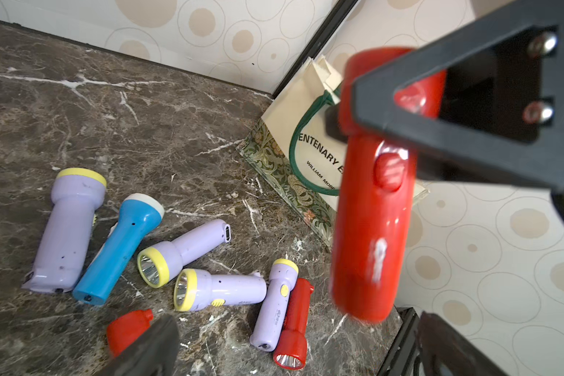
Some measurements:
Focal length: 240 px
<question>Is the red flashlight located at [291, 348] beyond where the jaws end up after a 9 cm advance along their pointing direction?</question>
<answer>yes</answer>
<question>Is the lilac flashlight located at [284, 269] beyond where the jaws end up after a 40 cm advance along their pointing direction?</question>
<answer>no</answer>
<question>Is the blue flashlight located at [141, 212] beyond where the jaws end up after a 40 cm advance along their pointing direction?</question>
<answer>no</answer>
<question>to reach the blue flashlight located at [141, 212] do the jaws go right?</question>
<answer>no</answer>
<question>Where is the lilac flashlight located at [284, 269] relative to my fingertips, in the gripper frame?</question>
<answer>left 2.0 cm, down 19.4 cm, forward 23.1 cm</answer>
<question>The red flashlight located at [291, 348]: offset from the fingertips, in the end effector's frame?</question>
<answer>left 0.7 cm, down 23.9 cm, forward 14.1 cm</answer>
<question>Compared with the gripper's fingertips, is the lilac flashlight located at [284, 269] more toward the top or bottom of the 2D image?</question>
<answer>top</answer>
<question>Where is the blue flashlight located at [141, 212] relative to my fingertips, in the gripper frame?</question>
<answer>left 18.6 cm, down 6.7 cm, forward 18.8 cm</answer>
